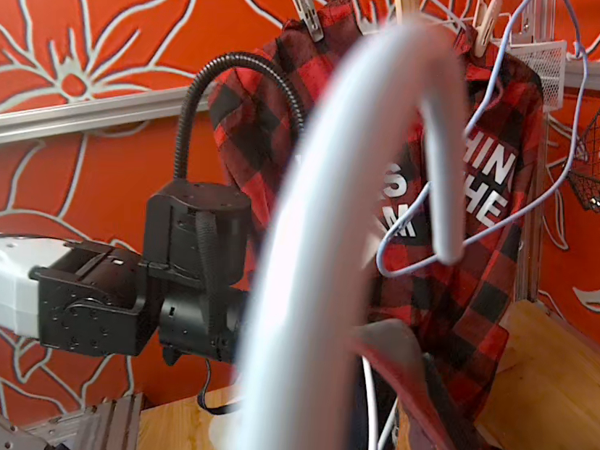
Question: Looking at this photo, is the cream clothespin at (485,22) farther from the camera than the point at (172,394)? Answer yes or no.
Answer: no

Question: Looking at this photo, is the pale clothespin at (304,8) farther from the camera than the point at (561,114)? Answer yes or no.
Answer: no

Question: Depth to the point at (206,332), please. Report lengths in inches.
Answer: 15.0 in

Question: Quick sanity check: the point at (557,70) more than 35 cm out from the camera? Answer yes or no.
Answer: yes

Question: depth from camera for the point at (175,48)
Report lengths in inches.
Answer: 27.9 in

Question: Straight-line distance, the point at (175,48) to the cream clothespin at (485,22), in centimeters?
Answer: 40.8 cm

